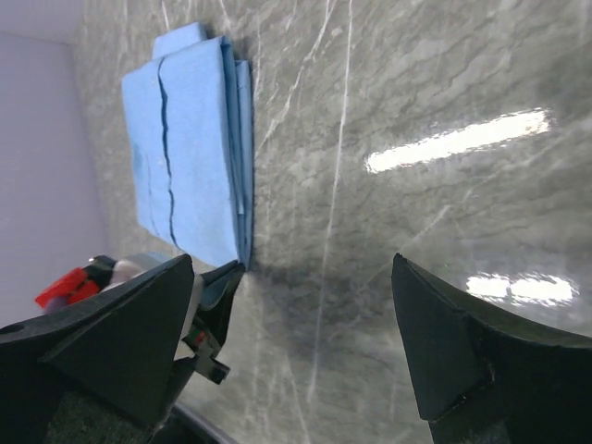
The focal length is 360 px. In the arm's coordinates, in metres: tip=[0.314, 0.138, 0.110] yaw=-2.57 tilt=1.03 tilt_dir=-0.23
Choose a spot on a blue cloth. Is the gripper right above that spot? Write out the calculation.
Blue cloth: pixel (188, 102)
Spot straight below the gripper: (424, 228)
Gap right in the image ≈ -0.236 m
Gap up in the image ≈ 0.086 m
Image right, in the arm's axes = (cos(yaw), sin(yaw)) = (cos(-2.57), sin(-2.57)) = (-0.841, -0.541)
Image up, in the arm's axes = (-sin(yaw), cos(yaw)) = (0.541, -0.841)
Move = gap right · image right + gap up · image up = -0.236 · (-0.841, -0.541) + 0.086 · (0.541, -0.841) = (0.245, 0.055) m
Target = tip + move = (0.314, 0.138) + (0.245, 0.055) = (0.559, 0.193) m
Distance to move = √(0.245² + 0.055²) = 0.251 m
Lined up (within 0.02 m)? 0.251 ≥ 0.02, so no
